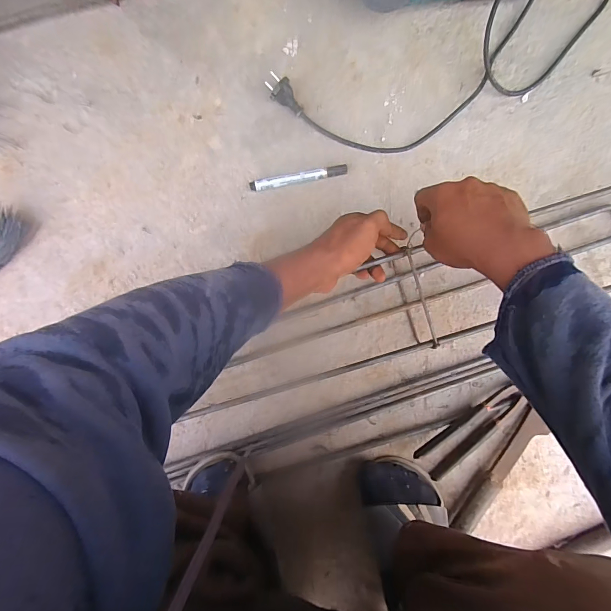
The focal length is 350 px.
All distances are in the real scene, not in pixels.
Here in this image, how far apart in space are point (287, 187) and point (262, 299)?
0.893ft

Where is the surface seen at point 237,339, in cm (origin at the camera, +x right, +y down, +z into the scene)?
(-5.8, 2.9, 30.4)

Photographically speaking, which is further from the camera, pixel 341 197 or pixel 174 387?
pixel 341 197

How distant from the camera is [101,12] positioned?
51.3cm

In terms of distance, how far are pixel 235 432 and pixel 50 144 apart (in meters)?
0.51

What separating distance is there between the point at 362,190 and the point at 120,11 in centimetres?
43.9

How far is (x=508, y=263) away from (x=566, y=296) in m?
0.05

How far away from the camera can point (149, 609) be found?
16.2cm

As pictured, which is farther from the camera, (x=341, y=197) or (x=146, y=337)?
(x=341, y=197)

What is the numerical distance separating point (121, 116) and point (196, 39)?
0.523ft

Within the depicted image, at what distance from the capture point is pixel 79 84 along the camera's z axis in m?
0.53

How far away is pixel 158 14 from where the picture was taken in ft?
1.71

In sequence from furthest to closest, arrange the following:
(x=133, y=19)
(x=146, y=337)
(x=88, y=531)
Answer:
1. (x=133, y=19)
2. (x=146, y=337)
3. (x=88, y=531)

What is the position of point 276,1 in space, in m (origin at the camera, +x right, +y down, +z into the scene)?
(-0.043, -0.449, 0.520)

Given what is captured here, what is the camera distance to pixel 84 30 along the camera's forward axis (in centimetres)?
51.5

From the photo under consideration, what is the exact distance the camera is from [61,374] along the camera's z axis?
19.2cm

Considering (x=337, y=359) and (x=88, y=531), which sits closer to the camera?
(x=88, y=531)

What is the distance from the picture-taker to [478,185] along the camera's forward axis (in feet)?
1.22

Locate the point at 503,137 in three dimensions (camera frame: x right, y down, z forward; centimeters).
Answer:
(29.9, -25.3, 53.1)

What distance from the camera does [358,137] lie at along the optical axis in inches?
20.67

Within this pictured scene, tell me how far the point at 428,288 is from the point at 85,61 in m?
0.61

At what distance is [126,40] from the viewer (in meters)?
0.52

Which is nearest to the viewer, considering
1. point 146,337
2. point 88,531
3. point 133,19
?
point 88,531
